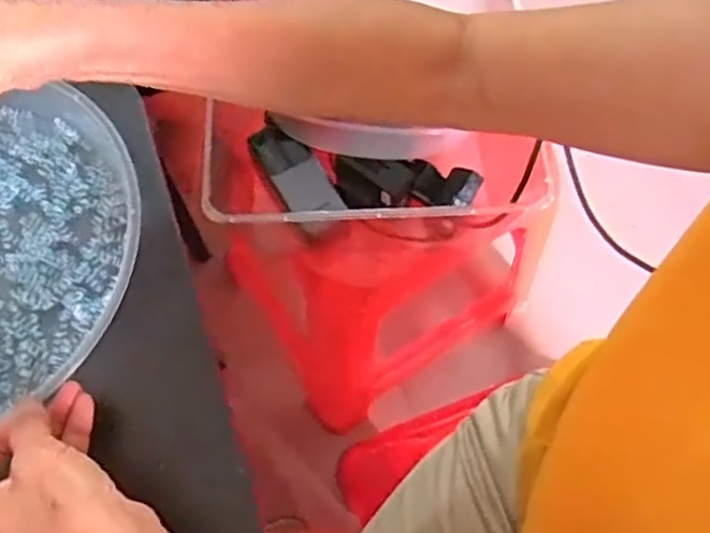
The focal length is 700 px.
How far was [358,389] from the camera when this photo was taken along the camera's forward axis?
106.6 cm

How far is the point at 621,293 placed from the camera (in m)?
0.923

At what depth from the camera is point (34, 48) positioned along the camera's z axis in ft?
0.928

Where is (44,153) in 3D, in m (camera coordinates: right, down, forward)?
(-0.200, -0.073, 0.437)

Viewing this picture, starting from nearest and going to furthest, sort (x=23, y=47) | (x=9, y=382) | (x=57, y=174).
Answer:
(x=23, y=47) < (x=9, y=382) < (x=57, y=174)

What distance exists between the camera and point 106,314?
1.288ft

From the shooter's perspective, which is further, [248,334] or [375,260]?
[248,334]

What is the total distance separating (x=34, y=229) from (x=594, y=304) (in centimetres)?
77.6

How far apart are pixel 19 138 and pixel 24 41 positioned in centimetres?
18.1

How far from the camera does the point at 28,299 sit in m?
0.406

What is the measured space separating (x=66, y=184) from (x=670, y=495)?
1.200ft

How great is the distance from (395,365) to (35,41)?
0.803 metres

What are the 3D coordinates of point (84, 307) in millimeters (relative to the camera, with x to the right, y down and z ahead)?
(-157, 23, 403)

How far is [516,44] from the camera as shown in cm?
32.7

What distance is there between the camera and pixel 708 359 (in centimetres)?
28.3

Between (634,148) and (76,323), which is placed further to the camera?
(76,323)

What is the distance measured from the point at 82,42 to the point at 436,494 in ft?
1.387

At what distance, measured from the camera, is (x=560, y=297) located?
1.076 meters

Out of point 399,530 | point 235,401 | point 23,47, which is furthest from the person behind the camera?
point 235,401

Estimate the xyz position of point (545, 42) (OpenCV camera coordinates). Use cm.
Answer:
(8.6, -10.3, 31.6)

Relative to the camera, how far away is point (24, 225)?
1.382 feet

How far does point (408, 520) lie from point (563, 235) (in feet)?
1.870

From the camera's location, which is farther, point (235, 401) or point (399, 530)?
point (235, 401)
